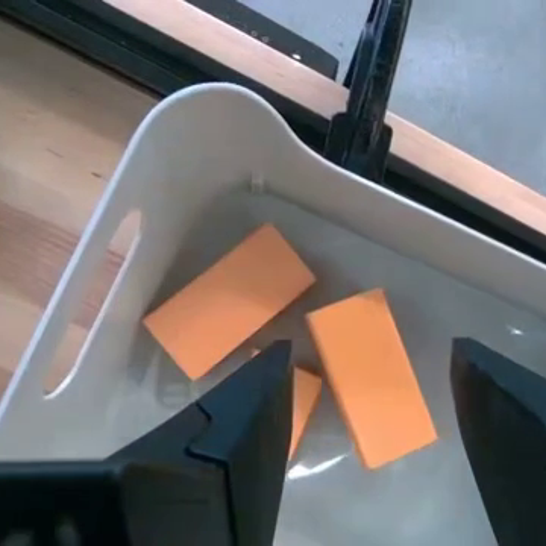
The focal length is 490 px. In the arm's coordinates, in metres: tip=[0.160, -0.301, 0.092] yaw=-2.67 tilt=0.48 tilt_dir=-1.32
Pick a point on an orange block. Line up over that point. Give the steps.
Orange block: at (370, 373)
Where the gripper would land: (335, 346)
Error right in the picture ≈ 0.013 m
Error up in the picture ≈ -0.010 m
Picture right, in the arm's axes = (cos(yaw), sin(yaw)) = (cos(-2.67), sin(-2.67)) = (-0.891, -0.454)
Picture up, in the arm's axes = (-sin(yaw), cos(yaw)) = (0.454, -0.891)
Move = error right · picture right + error up · picture up = 0.013 · (-0.891, -0.454) + (-0.010) · (0.454, -0.891) = (-0.016, 0.003) m
Goal = tip + move = (0.160, -0.301) + (-0.016, 0.003) = (0.144, -0.298) m
Length of the move = √((-0.016)² + 0.003²) = 0.016 m
Lined up already (within 0.02 m)? 0.016 < 0.02, so yes
